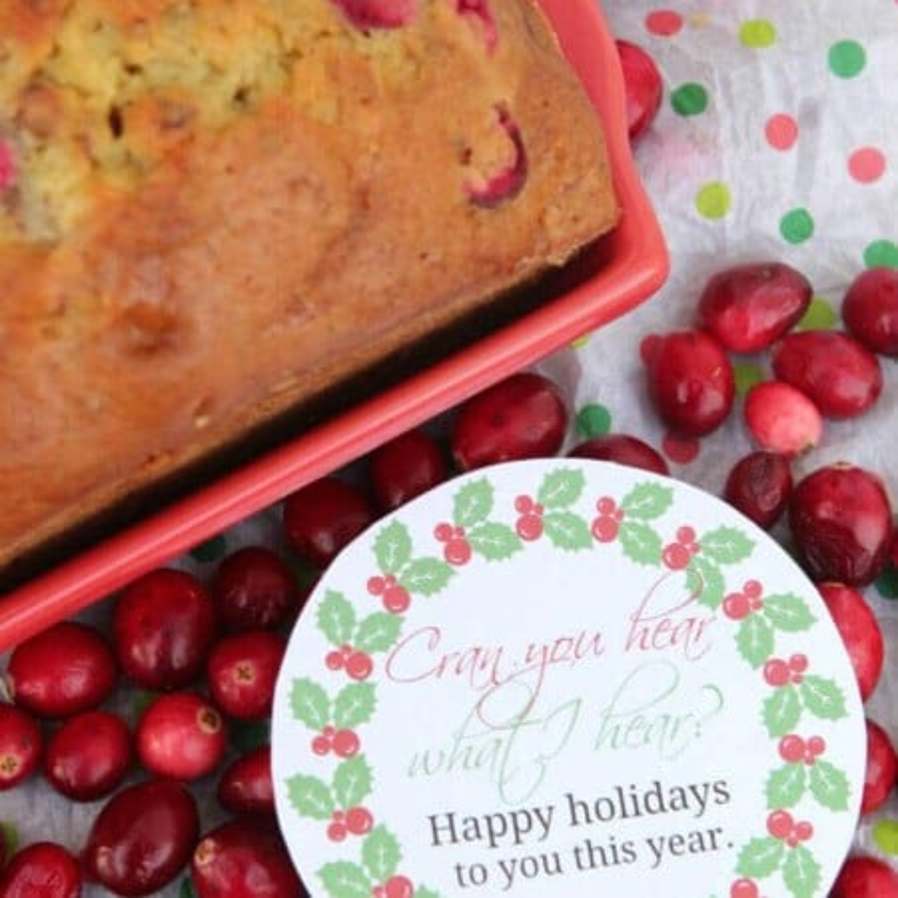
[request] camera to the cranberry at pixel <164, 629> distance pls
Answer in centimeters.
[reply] 33.7 cm
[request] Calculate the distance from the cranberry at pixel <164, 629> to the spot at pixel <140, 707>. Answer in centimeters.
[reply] 1.6 cm
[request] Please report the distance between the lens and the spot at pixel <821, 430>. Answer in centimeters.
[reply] 35.8 cm
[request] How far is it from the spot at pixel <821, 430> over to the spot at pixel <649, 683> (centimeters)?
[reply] 5.5 cm
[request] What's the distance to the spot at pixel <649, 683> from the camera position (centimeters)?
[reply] 32.9 cm
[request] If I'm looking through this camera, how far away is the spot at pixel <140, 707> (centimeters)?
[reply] 34.6 cm
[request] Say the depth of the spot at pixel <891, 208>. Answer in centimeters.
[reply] 37.0 cm
